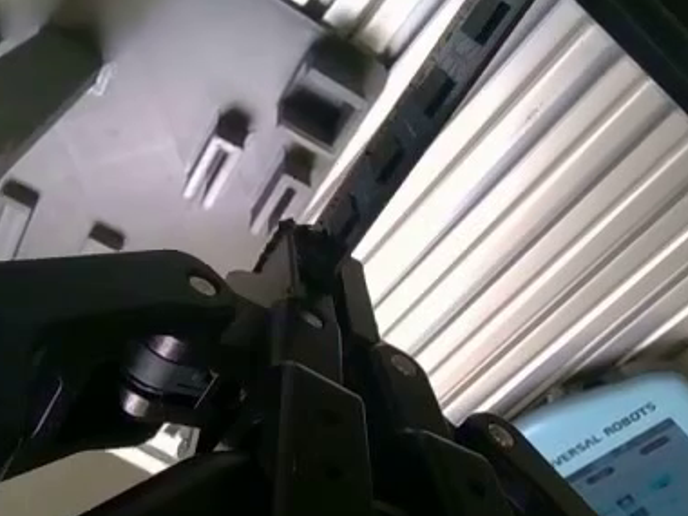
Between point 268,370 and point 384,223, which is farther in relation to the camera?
point 384,223

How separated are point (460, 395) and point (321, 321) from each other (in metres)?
0.315

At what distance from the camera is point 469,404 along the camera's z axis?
0.429 meters

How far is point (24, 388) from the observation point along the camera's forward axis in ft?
0.238

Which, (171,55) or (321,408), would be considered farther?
(171,55)

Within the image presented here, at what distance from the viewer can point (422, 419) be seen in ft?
0.373

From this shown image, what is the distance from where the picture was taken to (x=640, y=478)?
42.7 cm

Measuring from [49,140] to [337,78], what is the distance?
14.3cm

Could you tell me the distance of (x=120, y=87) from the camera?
328 mm

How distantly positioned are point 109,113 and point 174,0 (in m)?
0.060

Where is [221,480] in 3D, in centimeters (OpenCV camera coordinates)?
(-1.4, 2.6, 8.0)

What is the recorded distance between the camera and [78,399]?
0.311ft

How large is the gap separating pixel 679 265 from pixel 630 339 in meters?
0.050

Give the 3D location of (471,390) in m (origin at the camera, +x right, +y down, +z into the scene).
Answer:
(0.075, 0.078, 0.424)

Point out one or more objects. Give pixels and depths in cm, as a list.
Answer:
- holder plate (133, 109): 33.3 cm
- ram (439, 75): 14.7 cm

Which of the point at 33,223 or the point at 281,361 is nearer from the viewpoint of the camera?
the point at 281,361

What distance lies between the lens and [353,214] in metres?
0.153

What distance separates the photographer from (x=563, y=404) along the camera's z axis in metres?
0.399
